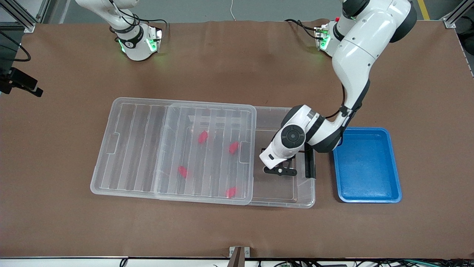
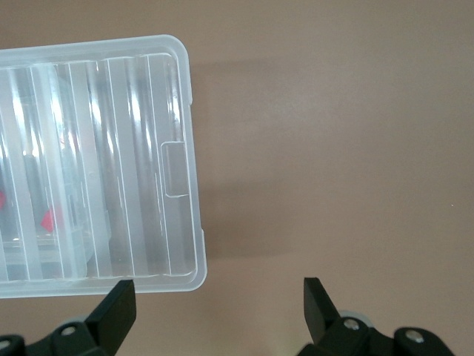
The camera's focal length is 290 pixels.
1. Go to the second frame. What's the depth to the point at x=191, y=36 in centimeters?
About 58.1cm.
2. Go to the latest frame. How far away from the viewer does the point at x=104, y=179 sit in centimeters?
About 54.1cm.
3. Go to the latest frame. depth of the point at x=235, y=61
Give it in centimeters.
About 58.5cm.
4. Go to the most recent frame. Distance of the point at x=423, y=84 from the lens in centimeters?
About 57.3cm.
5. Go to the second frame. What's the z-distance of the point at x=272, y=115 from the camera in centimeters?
About 59.5cm.
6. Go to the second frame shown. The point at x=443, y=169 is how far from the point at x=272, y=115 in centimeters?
About 37.3cm.
